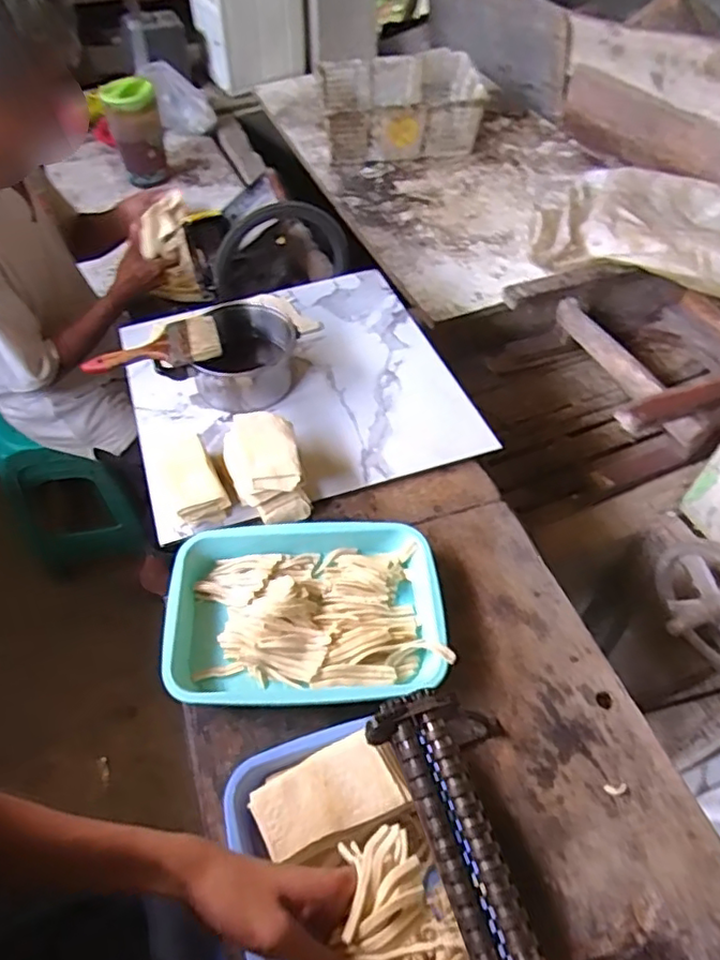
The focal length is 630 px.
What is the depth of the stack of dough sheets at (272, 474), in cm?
83.4
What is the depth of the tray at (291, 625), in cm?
73.5
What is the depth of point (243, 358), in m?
0.93
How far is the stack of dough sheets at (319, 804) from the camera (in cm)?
58.5
